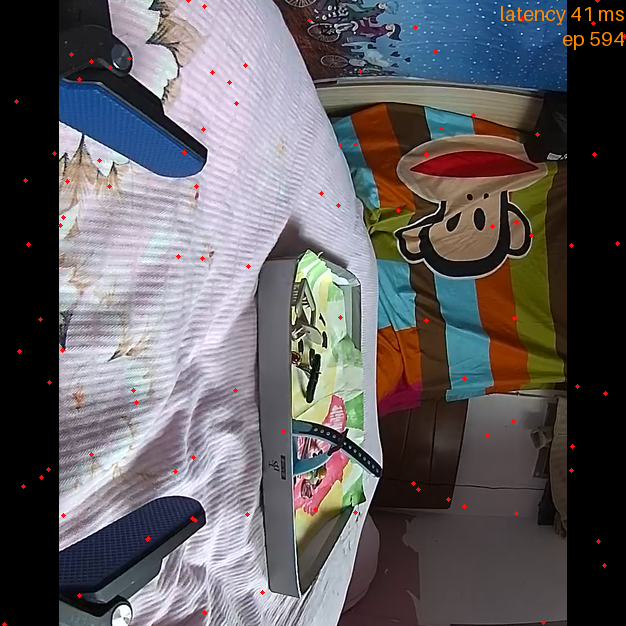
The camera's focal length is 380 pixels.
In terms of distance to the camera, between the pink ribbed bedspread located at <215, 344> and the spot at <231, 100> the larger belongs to the pink ribbed bedspread located at <215, 344>.
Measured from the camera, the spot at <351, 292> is 21.6 inches away.
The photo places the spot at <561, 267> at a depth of 62.4 inches.
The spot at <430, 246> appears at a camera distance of 62.9 inches.
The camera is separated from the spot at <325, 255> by 17.3 inches.
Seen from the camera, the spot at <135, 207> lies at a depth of 6.4 inches.
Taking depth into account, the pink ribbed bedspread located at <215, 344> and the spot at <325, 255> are 7.8 inches apart.
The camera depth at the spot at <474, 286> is 64.9 inches.
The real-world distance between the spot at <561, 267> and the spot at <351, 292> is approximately 61.8 inches.
